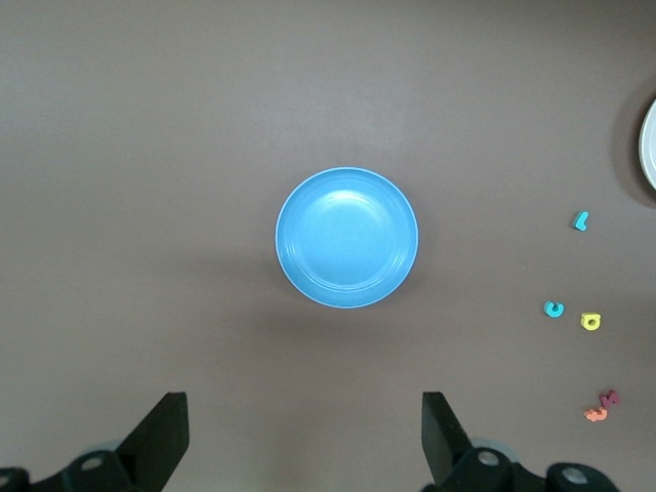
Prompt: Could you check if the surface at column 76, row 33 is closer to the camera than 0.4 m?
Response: nope

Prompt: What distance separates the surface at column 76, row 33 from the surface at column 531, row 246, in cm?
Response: roughly 69.7 cm

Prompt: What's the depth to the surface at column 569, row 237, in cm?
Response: roughly 57.4 cm

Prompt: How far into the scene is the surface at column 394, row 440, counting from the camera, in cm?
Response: roughly 62.8 cm

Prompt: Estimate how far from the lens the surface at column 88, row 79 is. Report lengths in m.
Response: roughly 0.539 m

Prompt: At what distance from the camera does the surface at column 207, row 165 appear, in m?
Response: roughly 0.558 m

